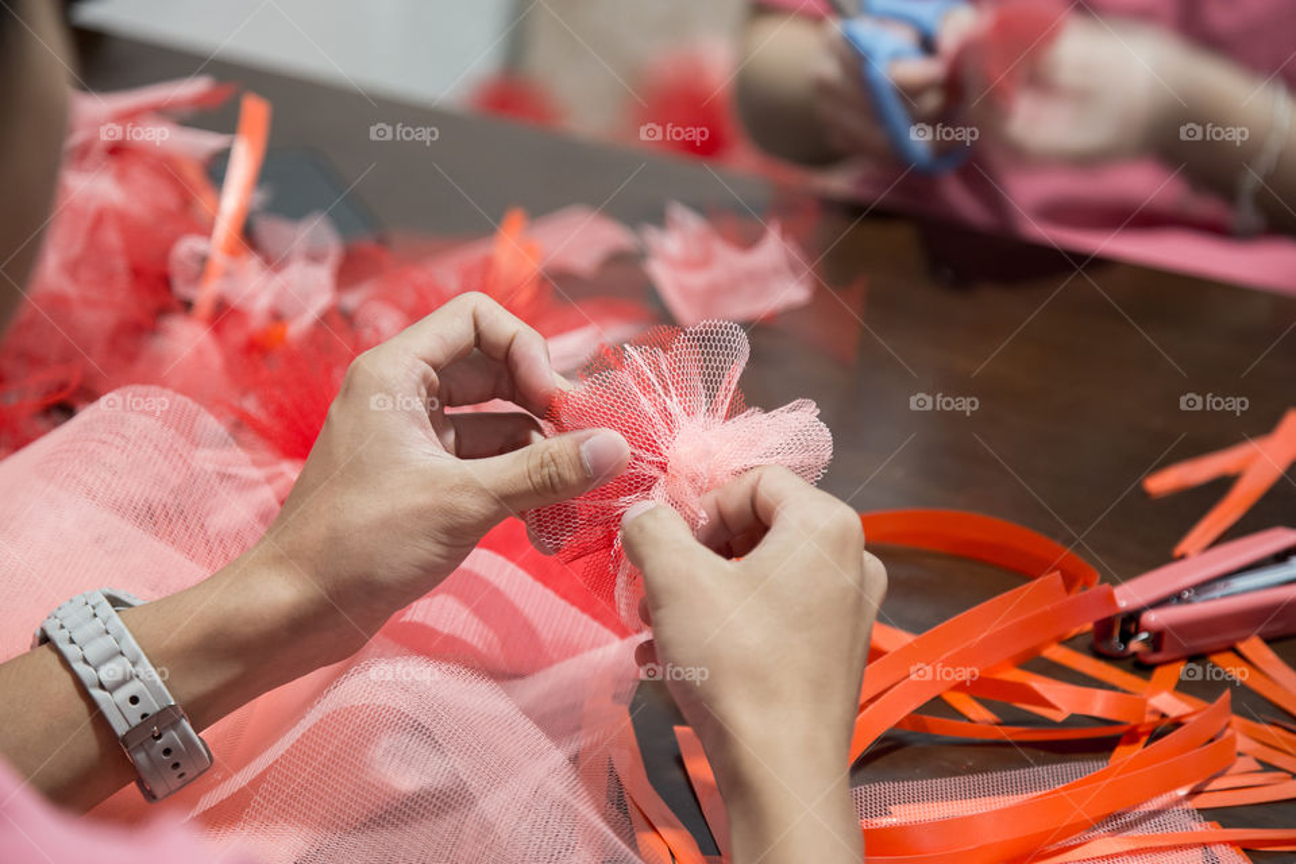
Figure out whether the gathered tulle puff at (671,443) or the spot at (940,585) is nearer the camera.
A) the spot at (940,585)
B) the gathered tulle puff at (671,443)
B
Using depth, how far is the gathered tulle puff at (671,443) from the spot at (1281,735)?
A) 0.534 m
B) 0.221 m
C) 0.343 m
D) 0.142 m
B
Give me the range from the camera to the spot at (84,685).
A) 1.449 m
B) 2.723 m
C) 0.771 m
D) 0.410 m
D
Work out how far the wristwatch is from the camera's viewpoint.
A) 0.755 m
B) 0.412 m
B
